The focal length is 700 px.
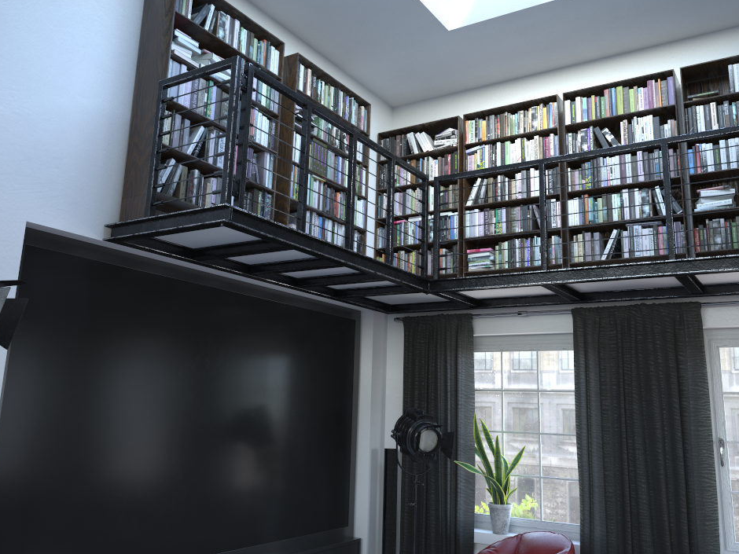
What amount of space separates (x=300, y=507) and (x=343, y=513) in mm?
609

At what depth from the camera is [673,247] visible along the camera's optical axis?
444 centimetres

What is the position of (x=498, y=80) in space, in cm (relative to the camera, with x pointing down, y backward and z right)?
(-181, -634, 118)

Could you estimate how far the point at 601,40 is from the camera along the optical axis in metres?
5.60

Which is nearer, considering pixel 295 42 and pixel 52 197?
pixel 52 197

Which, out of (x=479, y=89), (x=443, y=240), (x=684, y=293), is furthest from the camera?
(x=479, y=89)

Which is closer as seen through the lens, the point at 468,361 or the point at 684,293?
the point at 684,293

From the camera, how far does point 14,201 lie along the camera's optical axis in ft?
11.6

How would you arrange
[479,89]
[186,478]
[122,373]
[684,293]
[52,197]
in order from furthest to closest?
1. [479,89]
2. [684,293]
3. [186,478]
4. [122,373]
5. [52,197]

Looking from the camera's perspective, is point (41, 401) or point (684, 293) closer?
point (41, 401)

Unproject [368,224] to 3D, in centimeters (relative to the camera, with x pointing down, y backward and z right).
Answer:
(-49, -642, -1)

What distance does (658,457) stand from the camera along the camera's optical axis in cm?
502

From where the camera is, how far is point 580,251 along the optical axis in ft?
17.9

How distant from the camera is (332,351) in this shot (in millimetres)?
6001

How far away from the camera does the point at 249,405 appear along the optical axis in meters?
5.07

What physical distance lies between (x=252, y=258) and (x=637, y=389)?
9.73ft

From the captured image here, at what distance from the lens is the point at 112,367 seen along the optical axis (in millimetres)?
4105

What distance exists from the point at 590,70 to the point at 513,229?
5.12 feet

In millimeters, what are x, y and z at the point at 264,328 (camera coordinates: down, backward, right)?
(384, -5271, -792)

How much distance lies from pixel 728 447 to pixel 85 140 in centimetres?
476

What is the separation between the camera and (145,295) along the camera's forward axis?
14.3 ft

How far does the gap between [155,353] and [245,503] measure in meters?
1.35

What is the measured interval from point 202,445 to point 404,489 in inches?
84.0
